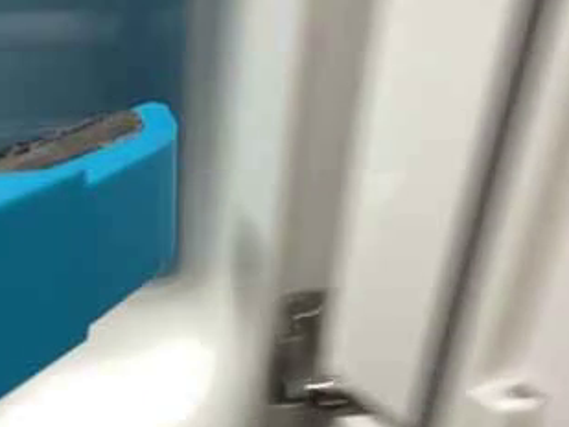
depth reading for the point at (286, 223) (inches) ... 6.5
spatial distance the point at (286, 223) to the point at (492, 188) (inches) ... 1.8
front-most of the point at (275, 284), the point at (492, 188) ... point at (492, 188)
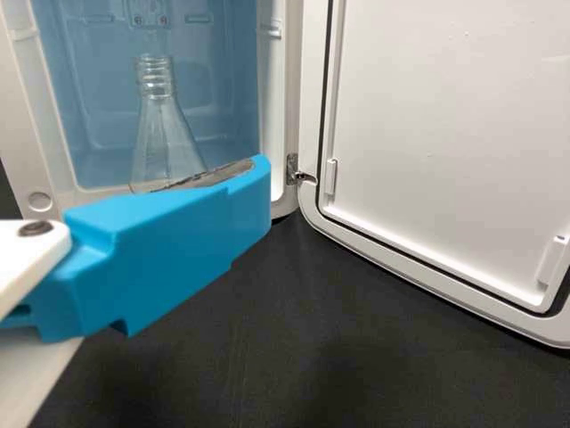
depth reading for the flask at (163, 135) (inches) ... 14.7
spatial distance the flask at (163, 135) to the point at (492, 282) (inches) ... 12.1
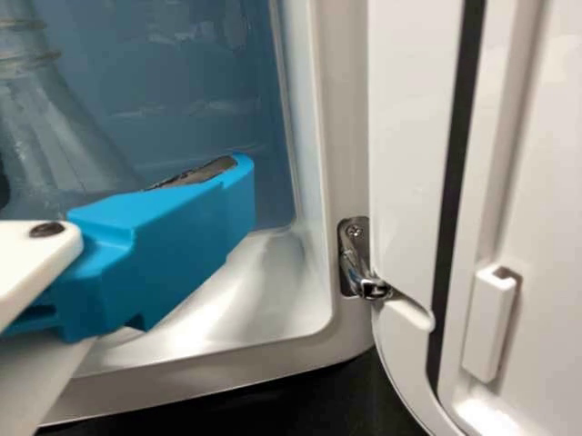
depth reading for the point at (508, 137) (inches) ... 3.0
